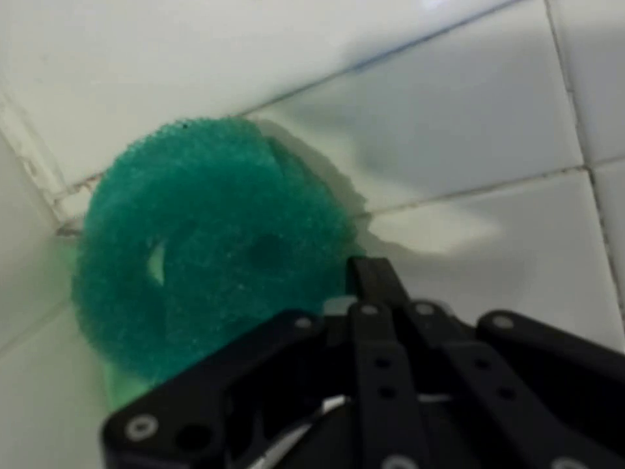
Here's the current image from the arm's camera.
Operator: please estimate depth for the round green scrubber @ [217, 241]
Robot: 15.9 cm.
Operator: Less than 9 cm from the camera: is that where the spot at pixel [34, 394] is?
Robot: No.
Operator: Give the depth of the spot at pixel [127, 327] relative to the camera.
Robot: 16.4 cm.
Operator: Could you tell me how far apart the round green scrubber @ [217, 241] and the spot at pixel [227, 56] really are?
Robot: 7.7 cm.
